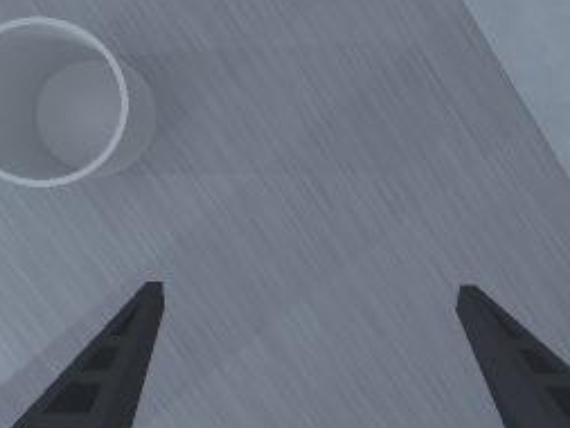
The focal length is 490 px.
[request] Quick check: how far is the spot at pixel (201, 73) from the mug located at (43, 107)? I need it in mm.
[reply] 100 mm.
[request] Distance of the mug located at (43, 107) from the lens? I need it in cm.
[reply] 29.9 cm.
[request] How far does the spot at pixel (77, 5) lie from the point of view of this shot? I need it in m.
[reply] 0.296 m.
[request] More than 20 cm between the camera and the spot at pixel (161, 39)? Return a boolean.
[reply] True
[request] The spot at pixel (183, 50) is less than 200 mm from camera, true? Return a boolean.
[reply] False
